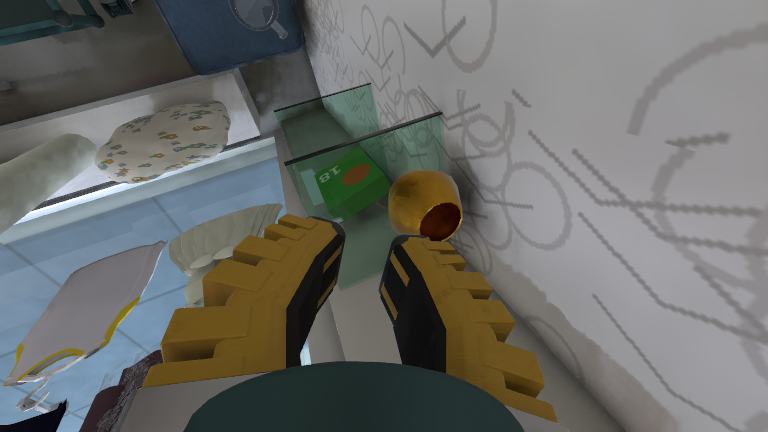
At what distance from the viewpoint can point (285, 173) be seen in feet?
3.037

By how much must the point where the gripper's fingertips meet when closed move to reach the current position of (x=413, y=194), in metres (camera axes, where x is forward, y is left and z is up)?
(0.211, -0.043, 0.048)

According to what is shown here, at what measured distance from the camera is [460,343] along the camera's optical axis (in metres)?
0.073

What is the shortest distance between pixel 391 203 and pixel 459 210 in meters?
0.084

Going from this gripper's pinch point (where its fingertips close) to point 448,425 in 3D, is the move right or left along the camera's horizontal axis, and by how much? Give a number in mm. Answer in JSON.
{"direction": "right", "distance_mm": 17}

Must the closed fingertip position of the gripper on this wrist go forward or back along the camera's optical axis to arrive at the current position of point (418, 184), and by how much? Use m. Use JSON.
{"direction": "forward", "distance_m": 0.213}

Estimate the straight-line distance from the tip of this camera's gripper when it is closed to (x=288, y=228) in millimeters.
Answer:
35

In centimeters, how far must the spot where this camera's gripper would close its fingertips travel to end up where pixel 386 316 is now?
30.1

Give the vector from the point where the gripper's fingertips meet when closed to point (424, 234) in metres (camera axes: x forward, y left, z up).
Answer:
(0.276, -0.064, -0.003)

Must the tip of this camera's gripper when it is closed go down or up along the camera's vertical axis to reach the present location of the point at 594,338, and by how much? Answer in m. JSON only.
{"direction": "down", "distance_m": 0.084}

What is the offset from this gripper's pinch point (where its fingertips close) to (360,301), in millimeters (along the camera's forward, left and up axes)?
(307, 26, -104)

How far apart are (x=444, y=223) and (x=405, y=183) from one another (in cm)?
9.5

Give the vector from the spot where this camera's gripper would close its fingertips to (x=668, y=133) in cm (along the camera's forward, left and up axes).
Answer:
(3.0, -15.5, 6.5)

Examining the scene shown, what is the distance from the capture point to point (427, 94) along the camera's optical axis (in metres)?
0.371

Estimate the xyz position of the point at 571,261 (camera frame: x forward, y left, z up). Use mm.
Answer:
(241, -159, -38)

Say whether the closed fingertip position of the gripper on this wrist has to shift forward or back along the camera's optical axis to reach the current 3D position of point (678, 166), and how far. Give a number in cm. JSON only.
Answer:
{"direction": "forward", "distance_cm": 3.1}

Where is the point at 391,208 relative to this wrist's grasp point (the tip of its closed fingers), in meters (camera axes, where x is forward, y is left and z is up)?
(0.229, -0.018, 0.032)

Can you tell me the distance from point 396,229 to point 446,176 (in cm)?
9.0

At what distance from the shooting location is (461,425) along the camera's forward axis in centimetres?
3.8

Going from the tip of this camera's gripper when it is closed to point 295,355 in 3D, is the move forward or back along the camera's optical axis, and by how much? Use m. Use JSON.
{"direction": "back", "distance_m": 0.054}
